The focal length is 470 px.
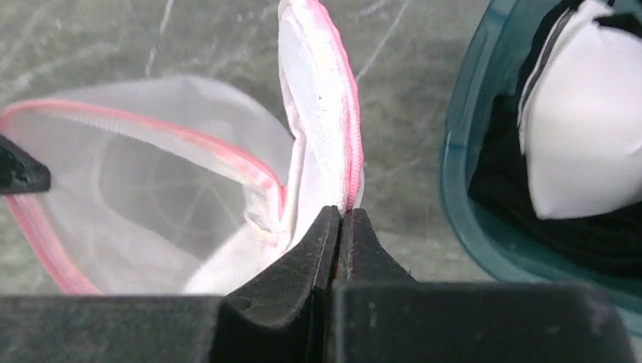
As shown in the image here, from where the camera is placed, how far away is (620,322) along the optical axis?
3.2 centimetres

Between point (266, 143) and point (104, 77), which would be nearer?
point (266, 143)

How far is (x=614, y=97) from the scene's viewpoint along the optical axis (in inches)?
10.76

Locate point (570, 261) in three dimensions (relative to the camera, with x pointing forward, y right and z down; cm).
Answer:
(30.4, 16.8, 5.4)

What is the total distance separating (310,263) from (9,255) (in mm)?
415

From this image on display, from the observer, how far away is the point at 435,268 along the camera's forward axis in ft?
1.196

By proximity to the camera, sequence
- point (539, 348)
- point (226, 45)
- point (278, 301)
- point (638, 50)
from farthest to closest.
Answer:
1. point (226, 45)
2. point (638, 50)
3. point (278, 301)
4. point (539, 348)

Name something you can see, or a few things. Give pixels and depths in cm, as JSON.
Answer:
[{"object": "teal tub", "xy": [470, 133], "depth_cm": 29.7}, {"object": "white bra cup", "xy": [605, 113], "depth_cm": 27.4}]

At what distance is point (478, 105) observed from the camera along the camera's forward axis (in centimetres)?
30.0

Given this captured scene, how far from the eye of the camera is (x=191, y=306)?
34mm

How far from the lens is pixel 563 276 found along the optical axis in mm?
310

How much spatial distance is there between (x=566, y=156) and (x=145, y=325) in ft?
0.994

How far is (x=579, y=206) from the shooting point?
29.7 centimetres

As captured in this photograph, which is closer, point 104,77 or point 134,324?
point 134,324

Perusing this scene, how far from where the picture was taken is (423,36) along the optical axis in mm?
400

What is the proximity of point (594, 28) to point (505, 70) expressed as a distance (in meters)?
0.064

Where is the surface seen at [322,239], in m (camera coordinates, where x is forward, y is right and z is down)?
(0.111, 0.001, 0.013)

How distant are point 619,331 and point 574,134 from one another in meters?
0.288
